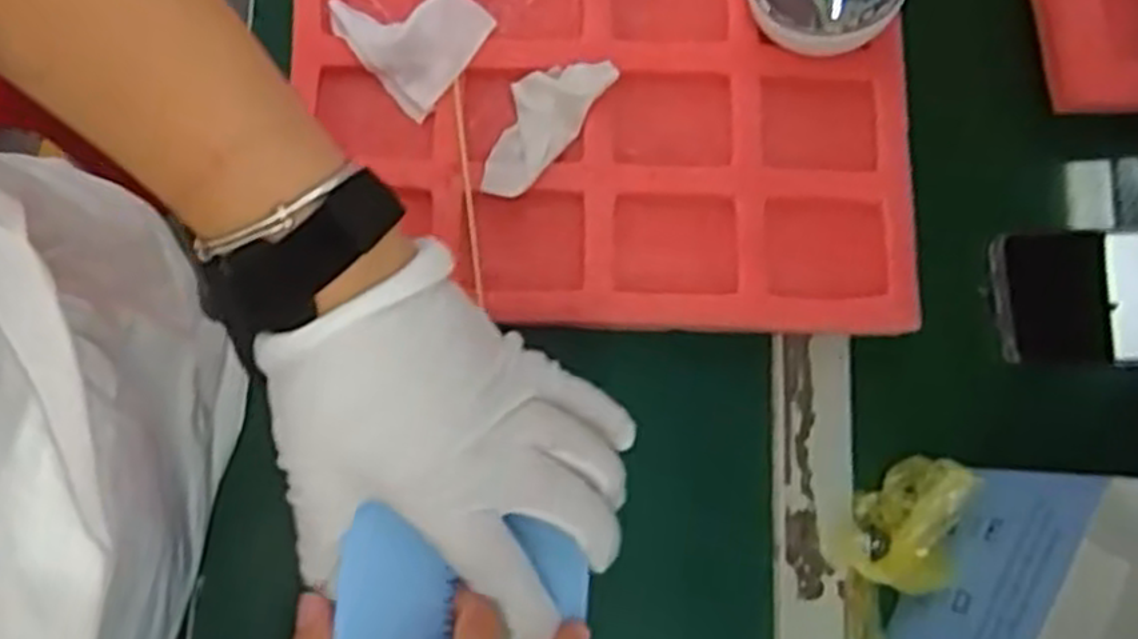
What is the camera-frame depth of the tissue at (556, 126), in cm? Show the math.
Edges: (585, 61), (492, 195)
Physical size across the view ≈ 8.6 cm
Size in pixels = sqrt((585 - 492)^2 + (195 - 61)^2) = 163 px
Focal length ≈ 960 px
Distance from the camera = focal length * physical size / size in pixels = 960 * 8.6 / 163 = 50.7 cm
